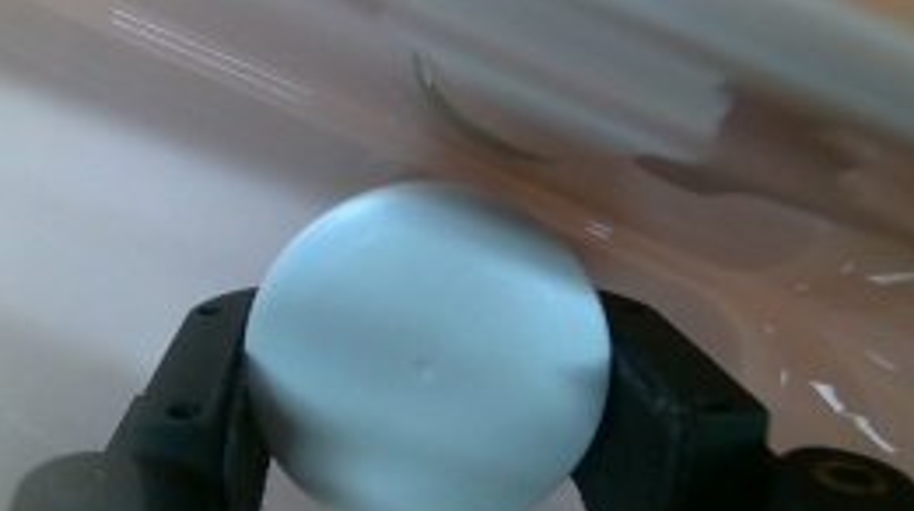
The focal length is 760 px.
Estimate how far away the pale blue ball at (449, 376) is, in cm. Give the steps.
Actual span ≈ 3.9 cm
Edges: (265, 284), (590, 447)
Apparent span = √((590 − 265)² + (447 − 284)²) = 364 px
Depth = focal length × actual span / apparent span = 760 × 3.9 / 364 = 8.1 cm
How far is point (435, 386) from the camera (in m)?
0.079
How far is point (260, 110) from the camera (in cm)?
14.6
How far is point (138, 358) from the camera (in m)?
0.158
